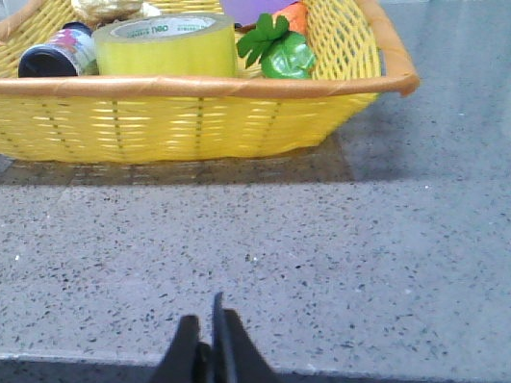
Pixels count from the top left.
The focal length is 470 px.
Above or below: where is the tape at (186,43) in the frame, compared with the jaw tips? Above
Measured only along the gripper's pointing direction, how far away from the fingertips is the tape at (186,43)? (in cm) 25.5 cm
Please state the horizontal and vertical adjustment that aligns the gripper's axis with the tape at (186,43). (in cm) Left: 1.5 cm, then up: 6.9 cm
